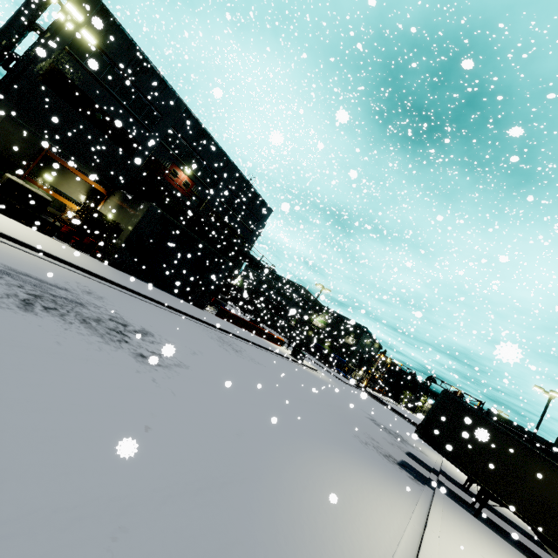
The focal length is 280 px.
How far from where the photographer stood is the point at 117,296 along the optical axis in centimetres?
1317

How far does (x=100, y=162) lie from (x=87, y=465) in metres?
25.3

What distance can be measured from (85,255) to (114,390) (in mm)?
13837

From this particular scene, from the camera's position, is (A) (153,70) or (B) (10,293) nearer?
(B) (10,293)

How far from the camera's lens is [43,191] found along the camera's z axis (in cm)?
2083

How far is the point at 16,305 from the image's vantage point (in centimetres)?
672

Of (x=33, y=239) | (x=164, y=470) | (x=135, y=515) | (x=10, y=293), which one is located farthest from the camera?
(x=33, y=239)

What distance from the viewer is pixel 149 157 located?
82.1ft

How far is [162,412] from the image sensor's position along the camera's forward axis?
6.05 metres

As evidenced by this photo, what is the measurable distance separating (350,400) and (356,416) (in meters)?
8.00

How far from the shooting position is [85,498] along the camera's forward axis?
10.9ft

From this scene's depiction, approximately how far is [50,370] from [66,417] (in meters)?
1.33

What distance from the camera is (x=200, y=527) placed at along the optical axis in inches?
153

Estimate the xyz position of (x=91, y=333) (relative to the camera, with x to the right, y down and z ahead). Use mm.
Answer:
(-5171, 1507, 7715)

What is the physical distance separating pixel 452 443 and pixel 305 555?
12627mm

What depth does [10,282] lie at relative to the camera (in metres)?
7.78

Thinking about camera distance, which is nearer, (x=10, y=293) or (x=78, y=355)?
(x=78, y=355)

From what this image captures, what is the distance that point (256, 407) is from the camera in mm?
9906

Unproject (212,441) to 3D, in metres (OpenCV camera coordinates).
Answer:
(-1.46, 3.57, 6.12)

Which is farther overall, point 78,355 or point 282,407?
point 282,407

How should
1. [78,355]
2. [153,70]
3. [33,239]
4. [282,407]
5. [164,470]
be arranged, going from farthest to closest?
[153,70], [33,239], [282,407], [78,355], [164,470]

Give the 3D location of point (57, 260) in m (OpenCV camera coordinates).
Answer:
(-9.81, -0.83, 12.34)

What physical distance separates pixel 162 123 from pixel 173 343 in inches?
865
